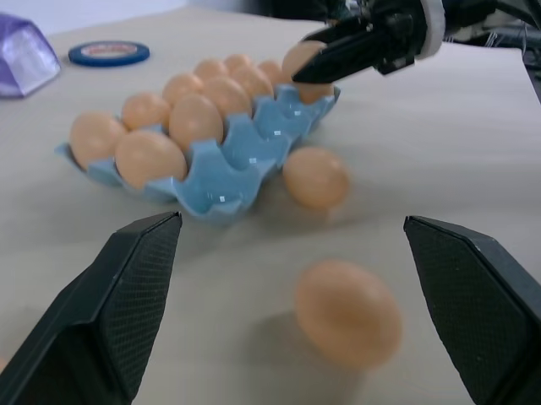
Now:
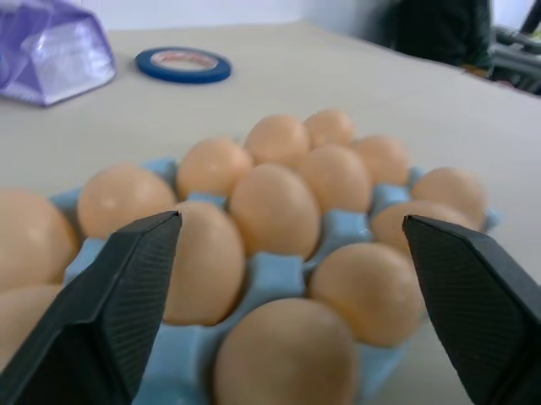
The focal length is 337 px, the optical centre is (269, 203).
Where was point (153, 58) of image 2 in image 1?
[82, 52]
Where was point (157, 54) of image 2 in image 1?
[83, 49]
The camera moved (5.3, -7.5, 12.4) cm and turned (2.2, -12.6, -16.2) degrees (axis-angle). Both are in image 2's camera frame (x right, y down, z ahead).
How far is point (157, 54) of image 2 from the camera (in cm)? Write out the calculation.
Match in image 1: (83, 49)
Lens distortion: small
Without the rotation = (83, 49) rotated by (-2.2, 12.6, 16.2) degrees = (214, 44)
Parallax in x = 214 - 157 = 57 px
Pixels from centre = 214 - 269 = -55 px
Depth = (focal length · move right - pixels from centre · move ahead) / parallax = (337 · 5.3 - (-55) · 12.4) / 57 = (1786.1 - (-682)) / 57 = 2468.1 / 57 = 43.3 cm
